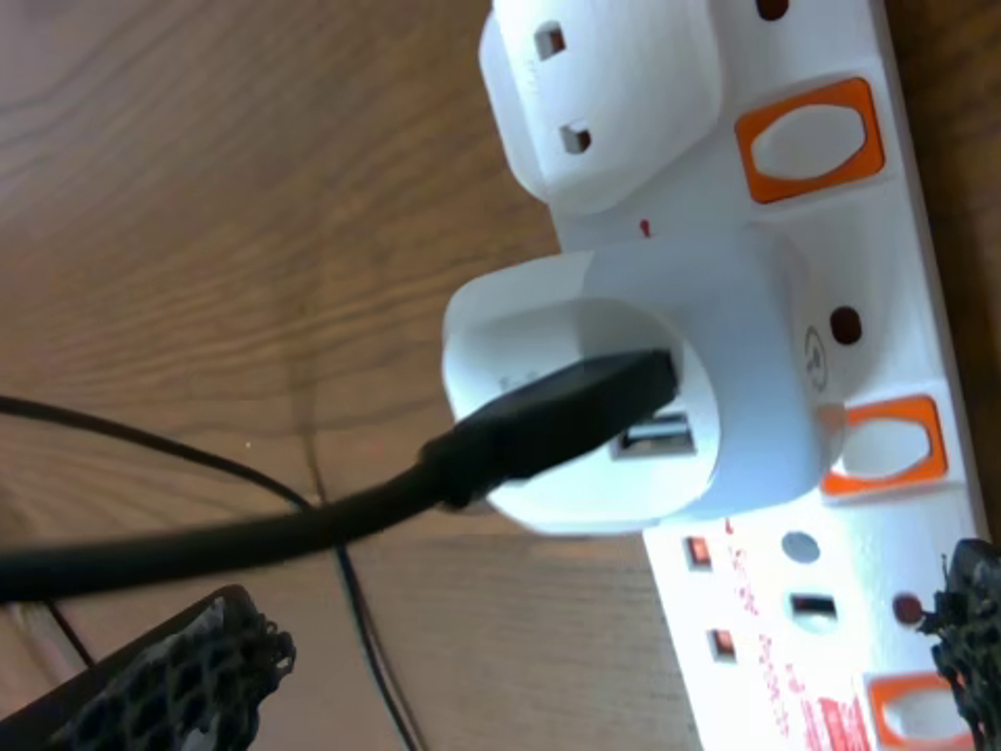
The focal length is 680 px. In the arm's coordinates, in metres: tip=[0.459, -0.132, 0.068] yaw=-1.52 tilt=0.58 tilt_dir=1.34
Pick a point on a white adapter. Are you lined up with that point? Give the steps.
White adapter: at (587, 153)
Spot straight below the gripper: (752, 448)
Error right in the image: about -0.027 m
Error up in the image: about 0.064 m
Image right, in the arm's axes = (cos(yaw), sin(yaw)) = (cos(-1.52), sin(-1.52)) = (0.051, -0.999)
Image up, in the arm's axes = (-sin(yaw), cos(yaw)) = (0.999, 0.051)
Move = error right * image right + error up * image up = -0.027 * (0.051, -0.999) + 0.064 * (0.999, 0.051) = (0.063, 0.030) m
New position = tip + move = (0.459, -0.132) + (0.063, 0.030) = (0.522, -0.102) m
Distance to move = sqrt(0.063^2 + 0.030^2) = 0.070 m
Lined up (within 0.02 m)? 0.070 >= 0.02, so no
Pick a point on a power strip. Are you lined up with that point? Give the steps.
Power strip: at (799, 583)
Spot straight below the gripper: (752, 448)
Error right in the image: about 0.019 m
Error up in the image: about -0.015 m
Image right, in the arm's axes = (cos(yaw), sin(yaw)) = (cos(-1.52), sin(-1.52)) = (0.051, -0.999)
Image up, in the arm's axes = (-sin(yaw), cos(yaw)) = (0.999, 0.051)
Move = error right * image right + error up * image up = 0.019 * (0.051, -0.999) + (-0.015) * (0.999, 0.051) = (-0.014, -0.020) m
New position = tip + move = (0.459, -0.132) + (-0.014, -0.020) = (0.445, -0.152) m
Distance to move = sqrt((-0.014)^2 + (-0.020)^2) = 0.024 m
Lined up (within 0.02 m)? 0.024 >= 0.02, so no
